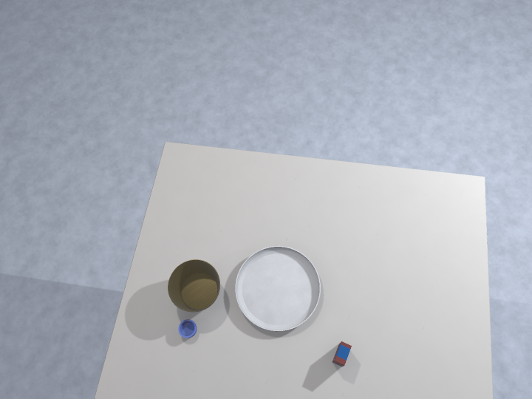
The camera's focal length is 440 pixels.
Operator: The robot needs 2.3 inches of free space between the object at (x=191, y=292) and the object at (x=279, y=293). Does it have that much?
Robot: No.
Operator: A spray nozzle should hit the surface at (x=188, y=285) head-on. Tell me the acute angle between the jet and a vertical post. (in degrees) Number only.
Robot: 0
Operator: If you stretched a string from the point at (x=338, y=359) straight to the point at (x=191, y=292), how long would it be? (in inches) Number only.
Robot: 15.2
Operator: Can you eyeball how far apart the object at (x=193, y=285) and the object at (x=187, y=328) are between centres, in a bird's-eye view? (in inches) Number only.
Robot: 3.7
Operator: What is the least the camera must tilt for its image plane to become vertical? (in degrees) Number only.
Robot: 67
